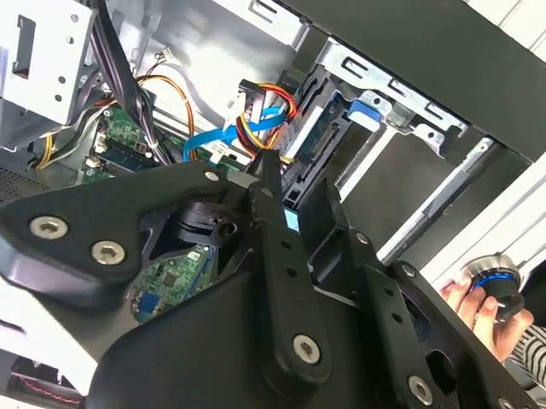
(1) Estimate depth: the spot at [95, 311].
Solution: roughly 2.5 inches
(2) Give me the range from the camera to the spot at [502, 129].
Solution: roughly 6.4 inches
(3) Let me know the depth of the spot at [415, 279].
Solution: roughly 4.4 inches
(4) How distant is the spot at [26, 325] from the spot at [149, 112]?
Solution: roughly 8.7 inches
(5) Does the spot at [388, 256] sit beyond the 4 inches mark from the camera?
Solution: yes
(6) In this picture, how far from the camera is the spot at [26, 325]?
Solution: roughly 2.5 inches
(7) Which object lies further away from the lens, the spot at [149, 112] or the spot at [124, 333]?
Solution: the spot at [149, 112]
